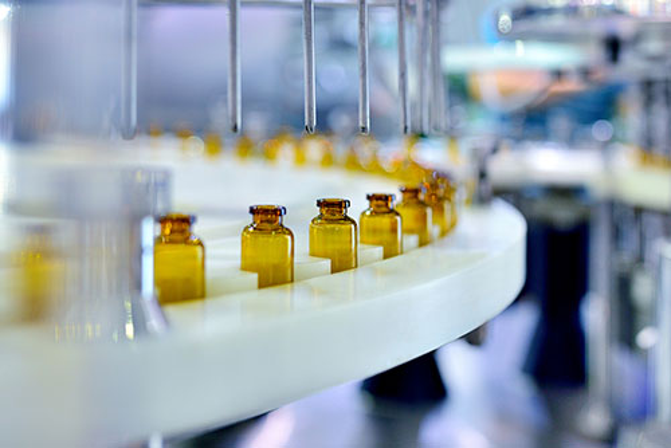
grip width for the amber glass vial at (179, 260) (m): 0.024
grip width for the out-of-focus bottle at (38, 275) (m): 0.020
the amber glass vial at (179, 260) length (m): 0.042
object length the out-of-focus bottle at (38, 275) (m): 0.040
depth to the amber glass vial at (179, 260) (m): 0.560
